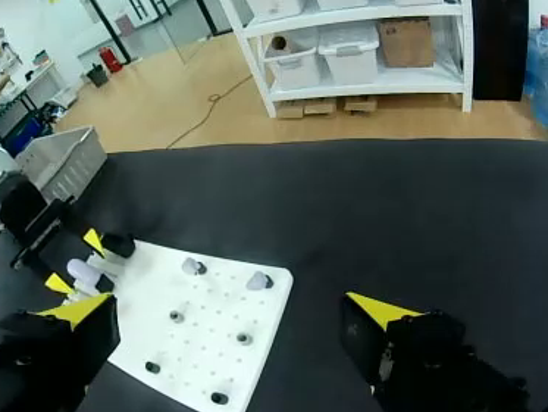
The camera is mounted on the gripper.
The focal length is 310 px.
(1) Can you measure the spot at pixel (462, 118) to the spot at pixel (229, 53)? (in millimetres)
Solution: 2250
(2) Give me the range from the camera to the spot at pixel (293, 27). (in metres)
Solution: 1.325
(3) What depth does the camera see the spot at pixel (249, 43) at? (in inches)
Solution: 57.4
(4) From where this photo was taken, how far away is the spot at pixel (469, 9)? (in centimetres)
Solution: 96.1
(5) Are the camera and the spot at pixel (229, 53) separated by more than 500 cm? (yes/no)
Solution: no
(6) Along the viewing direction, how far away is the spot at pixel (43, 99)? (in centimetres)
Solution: 336.4
